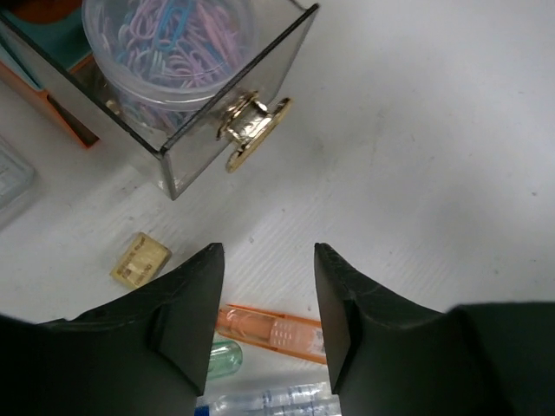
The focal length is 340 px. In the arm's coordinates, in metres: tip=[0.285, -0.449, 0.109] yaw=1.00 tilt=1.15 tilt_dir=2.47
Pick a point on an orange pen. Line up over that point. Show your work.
Orange pen: pixel (273, 331)
Where the gripper would land: (241, 268)
Offset right in the image ~ 0.021 m
Offset up in the image ~ -0.041 m
Image right, in the arm's axes = (cos(yaw), sin(yaw)) = (cos(1.00), sin(1.00)) = (0.540, 0.841)
Image up, in the arm's axes = (-sin(yaw), cos(yaw)) = (-0.841, 0.540)
Move = offset right * image right + offset up * image up = 0.021 * (0.540, 0.841) + (-0.041) * (-0.841, 0.540) = (0.046, -0.004) m
Goal = tip + move = (0.285, -0.449) + (0.046, -0.004) = (0.331, -0.453) m
Distance to move = sqrt(0.046**2 + (-0.004)**2) = 0.046 m
Lined up before moving (within 0.02 m)? 0.046 >= 0.02, so no
